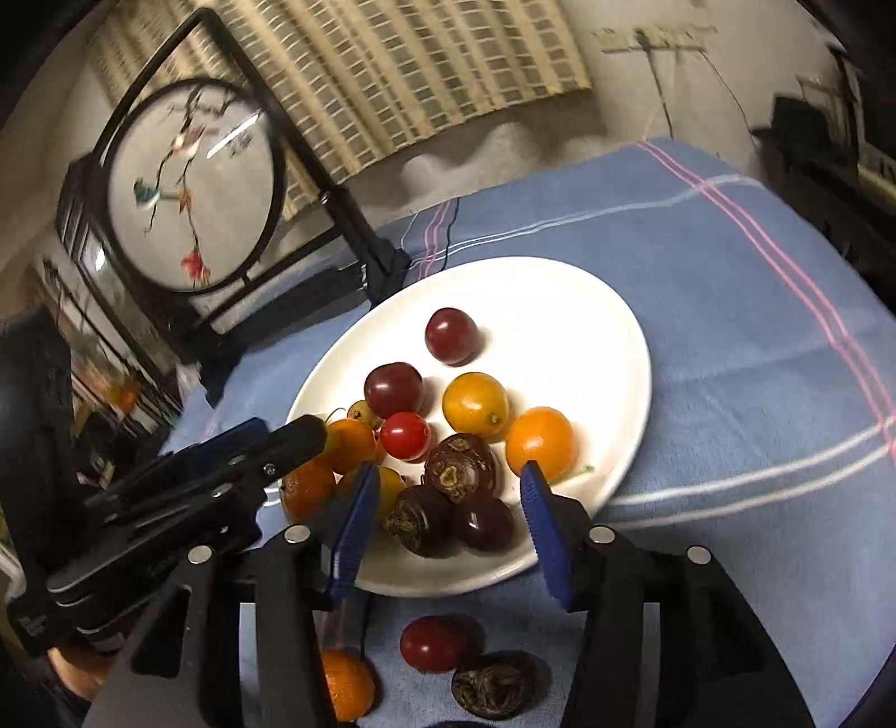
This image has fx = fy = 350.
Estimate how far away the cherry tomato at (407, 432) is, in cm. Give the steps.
Real span ≈ 2.9 cm
Edge pixels: (395, 458), (417, 414)
Span in pixels = √((417 − 395)² + (458 − 414)²) = 49 px
Depth = focal length × real span ÷ span in pixels = 350 × 2.9 ÷ 49 = 20.7 cm
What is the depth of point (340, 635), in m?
0.154
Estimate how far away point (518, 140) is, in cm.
77.3
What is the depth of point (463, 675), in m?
0.107
